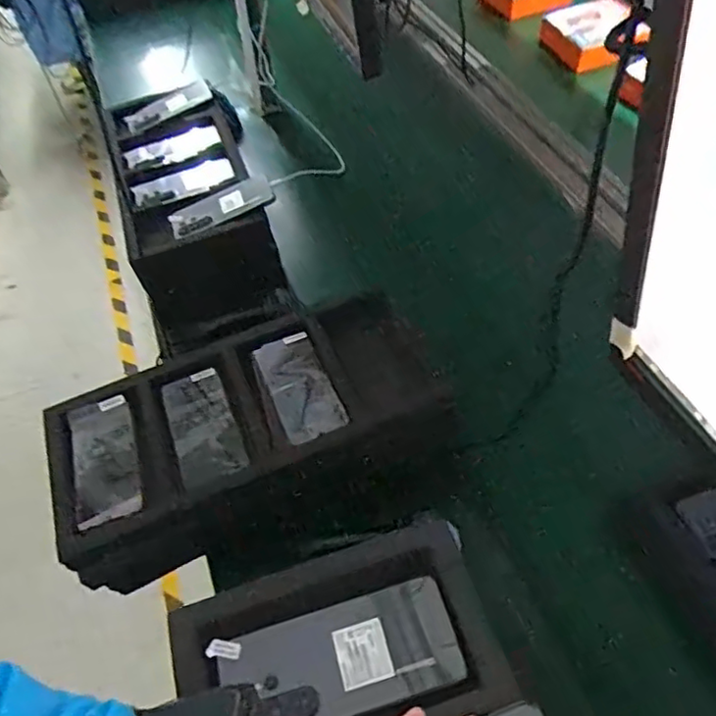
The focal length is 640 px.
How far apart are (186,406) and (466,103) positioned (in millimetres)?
869

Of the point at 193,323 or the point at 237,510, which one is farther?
the point at 193,323

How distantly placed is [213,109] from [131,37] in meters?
0.781

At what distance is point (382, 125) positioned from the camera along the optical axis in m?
1.375

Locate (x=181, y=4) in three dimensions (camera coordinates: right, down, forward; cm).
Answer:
(-43.7, -87.9, 160.1)

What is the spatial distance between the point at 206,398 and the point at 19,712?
0.459 meters

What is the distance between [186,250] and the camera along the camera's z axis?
97.7 cm

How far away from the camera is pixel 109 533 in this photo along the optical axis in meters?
0.709

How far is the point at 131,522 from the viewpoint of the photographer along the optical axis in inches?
28.19

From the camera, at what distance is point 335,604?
474 mm

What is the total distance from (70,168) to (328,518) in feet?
7.891

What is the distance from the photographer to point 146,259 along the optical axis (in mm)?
982

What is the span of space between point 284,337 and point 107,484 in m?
0.278

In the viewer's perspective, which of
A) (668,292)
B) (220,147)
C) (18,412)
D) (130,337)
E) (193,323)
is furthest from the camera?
(130,337)

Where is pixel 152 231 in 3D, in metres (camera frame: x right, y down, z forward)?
(-0.324, -0.199, 1.015)

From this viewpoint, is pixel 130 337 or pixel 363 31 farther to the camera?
pixel 130 337

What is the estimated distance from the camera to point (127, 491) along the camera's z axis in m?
0.742

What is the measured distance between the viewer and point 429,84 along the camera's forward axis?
1273 millimetres

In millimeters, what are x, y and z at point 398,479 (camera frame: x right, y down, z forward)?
(46, 138, 732)

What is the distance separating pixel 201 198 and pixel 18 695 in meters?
0.813

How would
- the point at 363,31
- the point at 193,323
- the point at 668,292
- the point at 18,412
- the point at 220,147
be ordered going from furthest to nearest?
the point at 18,412 > the point at 220,147 > the point at 193,323 > the point at 363,31 > the point at 668,292

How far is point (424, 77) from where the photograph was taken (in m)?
1.261

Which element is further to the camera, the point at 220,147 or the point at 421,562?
the point at 220,147
